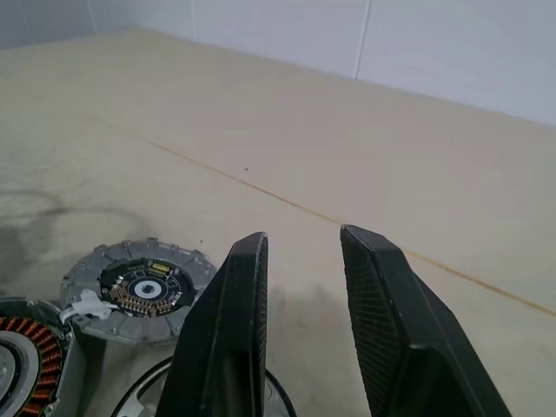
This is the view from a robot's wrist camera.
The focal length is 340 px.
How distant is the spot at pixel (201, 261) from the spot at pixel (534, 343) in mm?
198
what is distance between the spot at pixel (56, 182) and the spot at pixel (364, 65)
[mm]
469
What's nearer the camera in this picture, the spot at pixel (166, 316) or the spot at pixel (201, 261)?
spot at pixel (166, 316)
